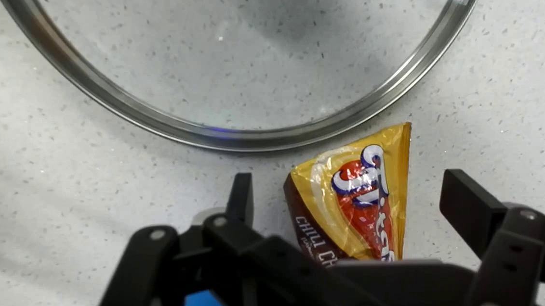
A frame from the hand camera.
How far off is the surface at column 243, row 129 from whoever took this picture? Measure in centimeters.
Close to 24.2 centimeters.

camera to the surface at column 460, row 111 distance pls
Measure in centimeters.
Around 25.2 centimeters.

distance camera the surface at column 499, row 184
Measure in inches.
Roughly 11.0 inches.

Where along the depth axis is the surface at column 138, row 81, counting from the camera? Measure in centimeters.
About 22.5 centimeters from the camera.

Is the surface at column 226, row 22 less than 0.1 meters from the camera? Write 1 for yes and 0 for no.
0

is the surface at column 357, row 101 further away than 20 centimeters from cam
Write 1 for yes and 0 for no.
1

